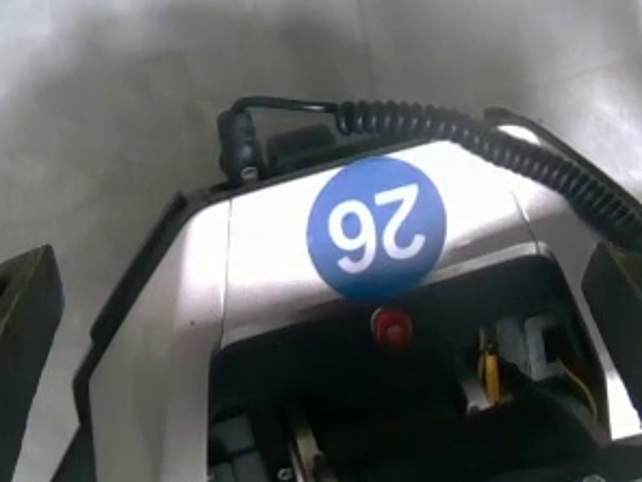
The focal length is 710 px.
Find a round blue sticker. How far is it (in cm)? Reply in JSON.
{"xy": [376, 222], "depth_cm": 48.3}
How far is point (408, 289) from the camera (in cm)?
50.8
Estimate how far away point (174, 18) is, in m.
0.64
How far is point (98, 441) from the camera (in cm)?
52.8
